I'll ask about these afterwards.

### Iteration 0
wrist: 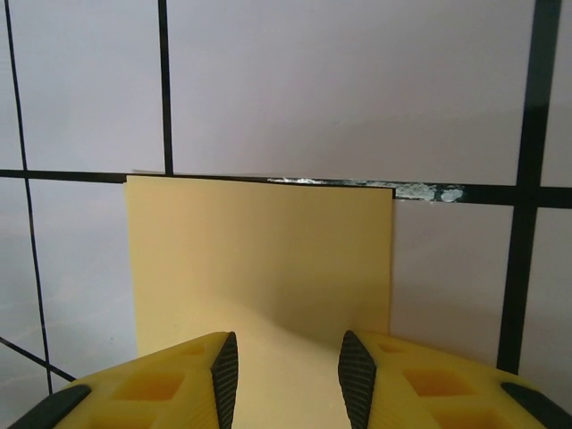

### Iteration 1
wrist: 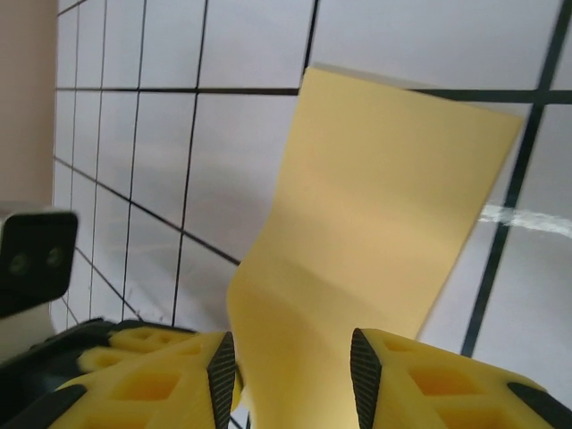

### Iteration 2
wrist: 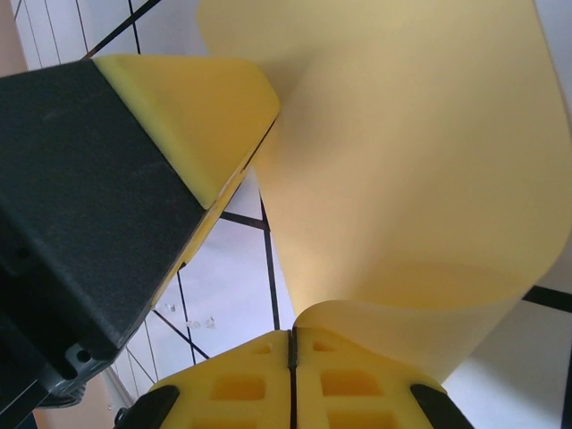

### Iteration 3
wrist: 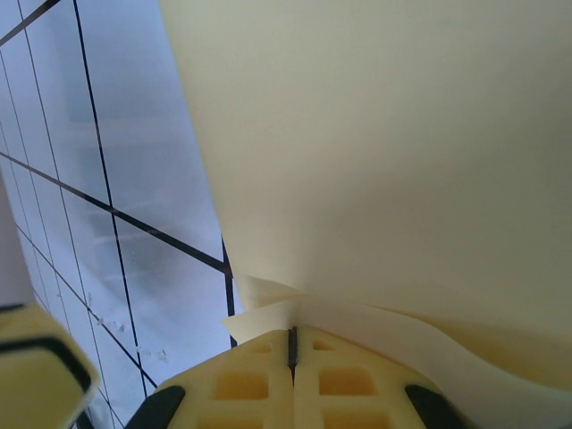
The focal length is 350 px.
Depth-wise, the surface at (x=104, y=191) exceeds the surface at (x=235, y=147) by 3.4 inches.
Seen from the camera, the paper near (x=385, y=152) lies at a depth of 2.5 inches.
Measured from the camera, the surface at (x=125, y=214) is 6.6 inches away.
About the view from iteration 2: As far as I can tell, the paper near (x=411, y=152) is 3.4 inches from the camera.
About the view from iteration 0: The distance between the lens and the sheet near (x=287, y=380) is 4.1 inches.
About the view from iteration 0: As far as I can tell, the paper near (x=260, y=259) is 4.1 inches from the camera.
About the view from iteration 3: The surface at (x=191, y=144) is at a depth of 4.4 inches.
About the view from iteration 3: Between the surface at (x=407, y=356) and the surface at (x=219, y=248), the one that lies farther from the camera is the surface at (x=219, y=248).
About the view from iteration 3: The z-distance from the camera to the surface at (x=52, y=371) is 2.9 inches.
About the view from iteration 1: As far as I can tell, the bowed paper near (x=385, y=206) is 5.6 inches from the camera.
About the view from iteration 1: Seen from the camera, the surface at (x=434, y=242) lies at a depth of 5.1 inches.
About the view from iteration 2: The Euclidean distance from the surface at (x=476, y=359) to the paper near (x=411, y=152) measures 2.1 inches.
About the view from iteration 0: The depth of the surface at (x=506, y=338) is 2.9 inches.
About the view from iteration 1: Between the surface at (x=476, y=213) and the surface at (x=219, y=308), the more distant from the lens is the surface at (x=219, y=308).
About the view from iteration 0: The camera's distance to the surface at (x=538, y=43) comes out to 2.5 inches.
